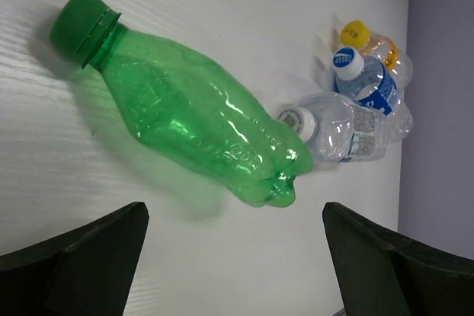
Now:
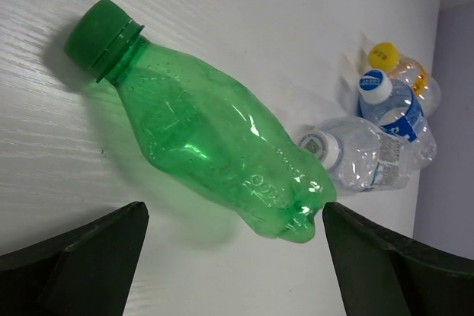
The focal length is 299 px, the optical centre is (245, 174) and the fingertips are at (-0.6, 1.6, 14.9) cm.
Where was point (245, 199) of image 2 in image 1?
[227, 168]
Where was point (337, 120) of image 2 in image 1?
[314, 97]
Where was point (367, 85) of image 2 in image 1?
[340, 62]
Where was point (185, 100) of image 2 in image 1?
[165, 81]
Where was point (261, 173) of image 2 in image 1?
[240, 143]
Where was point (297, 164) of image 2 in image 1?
[273, 133]
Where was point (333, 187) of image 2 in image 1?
[309, 154]
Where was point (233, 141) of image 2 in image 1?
[212, 114]
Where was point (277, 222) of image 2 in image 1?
[259, 189]
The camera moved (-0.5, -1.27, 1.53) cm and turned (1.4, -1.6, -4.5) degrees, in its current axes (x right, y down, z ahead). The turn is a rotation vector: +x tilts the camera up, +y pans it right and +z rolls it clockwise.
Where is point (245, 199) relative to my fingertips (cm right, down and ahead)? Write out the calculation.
Same point in image 1: (227, 168)
Lens distortion: small
Corrected for the turn = (227, 168) rotated by (-1.4, 1.6, 4.5) degrees = (236, 174)
Shift in y = 174 - 199 = -25 px
Pixels from centre = 174 - 174 = 0 px
Depth = (focal length × move down - pixels from centre × move ahead) / shift = (299 × (-1.27) - 0 × 1.53) / (-25) = (-379.73 - 0) / (-25) = -379.73 / (-25) = 15.2 cm
Right of the camera = (x - centre x) × depth / focal length = (245 - 245) × 15.2 / 299 = 0.0 cm
Down from the camera = (y - centre y) × depth / focal length = (199 - 174) × 15.2 / 299 = 1.3 cm
Offset = (right, down, depth) - fingertips = (0.0, 1.3, 15.2) - (-0.6, 1.6, 14.9) = (0.6, -0.3, 0.3) cm
If I closed now, would that point be between the fingertips? yes
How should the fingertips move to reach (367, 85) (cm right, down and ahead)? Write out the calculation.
Same point in image 1: (340, 62)
Lens distortion: small
Corrected for the turn = (340, 62) rotated by (-1.4, 1.6, 4.5) degrees = (357, 77)
Shift in x = 357 - 367 = -10 px
Pixels from centre = 357 - 245 = 112 px
Depth = (focal length × move right - pixels from centre × move ahead) / shift = (299 × (-0.5) - 112 × 1.53) / (-10) = (-149.5 - 171.36) / (-10) = -320.86 / (-10) = 32.1 cm
Right of the camera ≈ 13.2 cm
Down from the camera ≈ -9.7 cm
Offset = (right, down, depth) - fingertips = (13.2, -9.7, 32.1) - (-0.6, 1.6, 14.9) = (13.8, -11.3, 17.2) cm
If I closed now, would that point be between the fingertips? no
